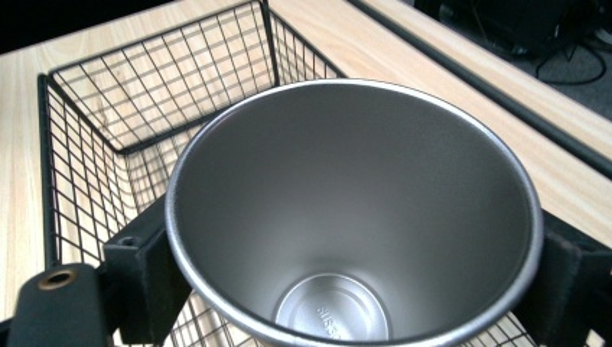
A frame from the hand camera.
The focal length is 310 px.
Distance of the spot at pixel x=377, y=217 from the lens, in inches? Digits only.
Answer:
4.3
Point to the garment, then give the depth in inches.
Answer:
No garment visible.
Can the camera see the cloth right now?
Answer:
No.
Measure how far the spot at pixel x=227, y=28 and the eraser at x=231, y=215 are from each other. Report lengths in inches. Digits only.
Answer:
Can't see any eraser.
